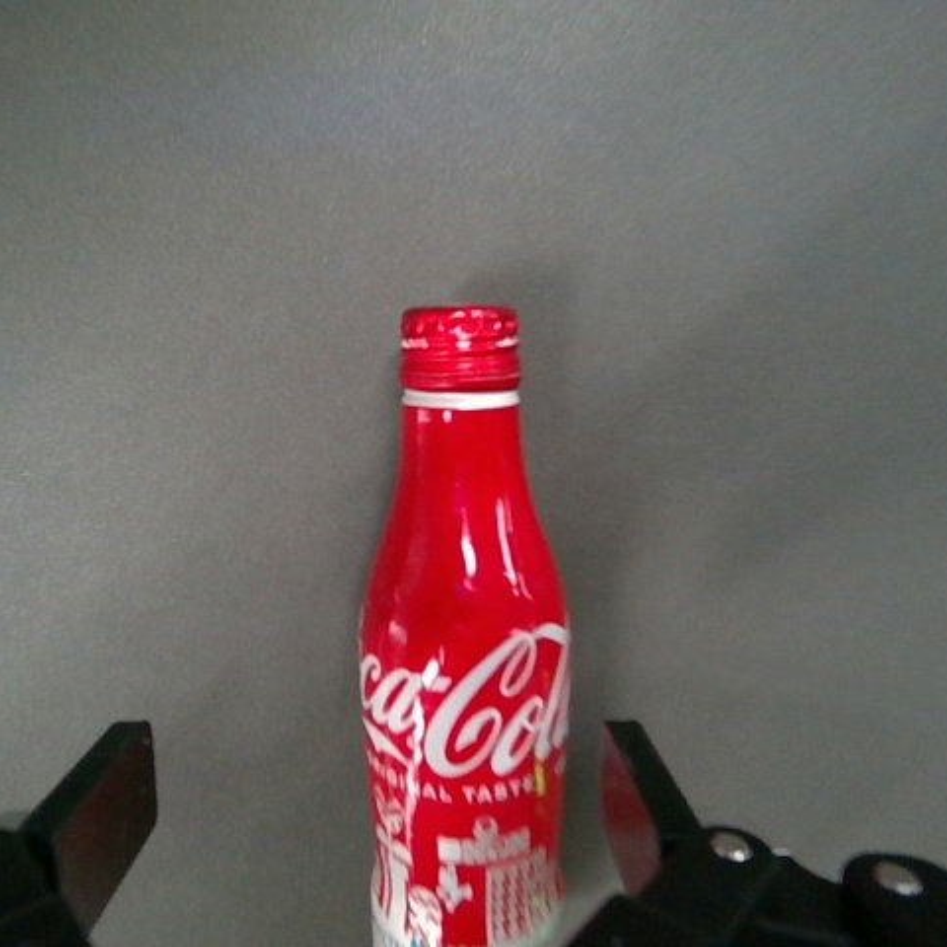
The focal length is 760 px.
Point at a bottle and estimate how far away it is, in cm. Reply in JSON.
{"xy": [462, 620], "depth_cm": 15.2}
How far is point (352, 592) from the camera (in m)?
0.21
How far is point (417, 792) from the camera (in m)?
0.16
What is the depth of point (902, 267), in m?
0.19
